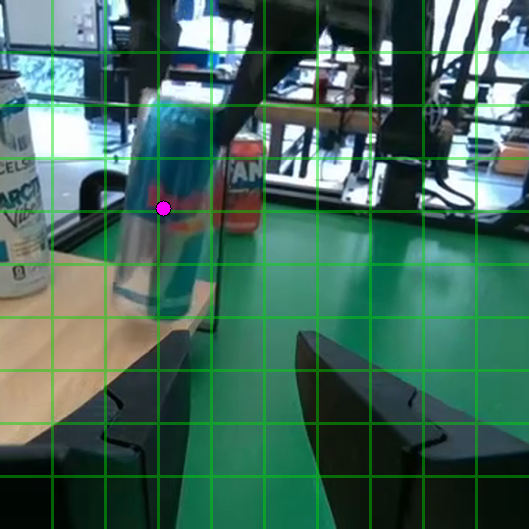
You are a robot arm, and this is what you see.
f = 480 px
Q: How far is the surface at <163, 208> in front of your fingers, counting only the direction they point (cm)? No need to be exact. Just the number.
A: 18
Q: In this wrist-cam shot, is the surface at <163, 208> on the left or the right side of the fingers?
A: left
